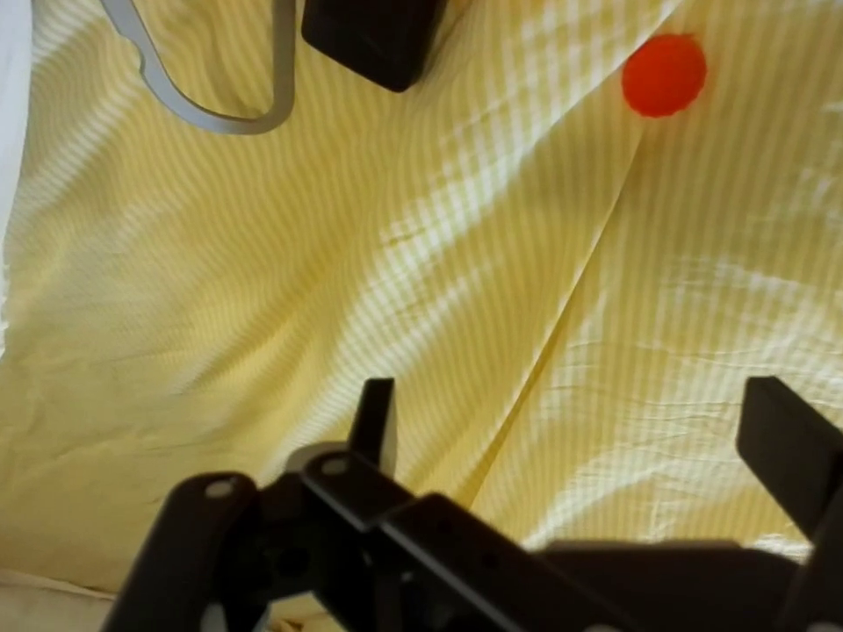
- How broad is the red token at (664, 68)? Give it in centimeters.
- 3.2 cm.
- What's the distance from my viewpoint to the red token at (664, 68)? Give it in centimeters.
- 25.1 cm.
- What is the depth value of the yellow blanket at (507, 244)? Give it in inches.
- 13.1 in.
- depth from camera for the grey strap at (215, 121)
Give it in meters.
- 0.310 m.
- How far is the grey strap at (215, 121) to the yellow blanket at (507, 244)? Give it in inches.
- 6.1 in.
